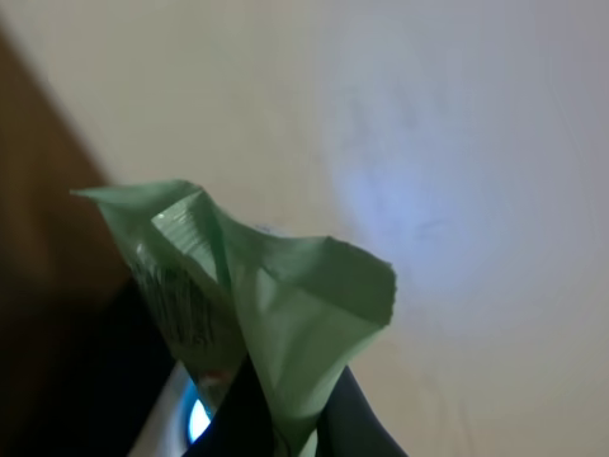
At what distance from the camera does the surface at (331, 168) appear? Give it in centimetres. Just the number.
23.1
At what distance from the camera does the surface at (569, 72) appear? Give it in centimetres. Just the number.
19.9
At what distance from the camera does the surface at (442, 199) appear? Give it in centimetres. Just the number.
24.0
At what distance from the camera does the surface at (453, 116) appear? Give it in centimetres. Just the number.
21.2
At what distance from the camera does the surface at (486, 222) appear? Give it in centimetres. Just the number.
24.8
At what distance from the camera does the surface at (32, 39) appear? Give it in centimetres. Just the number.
19.2
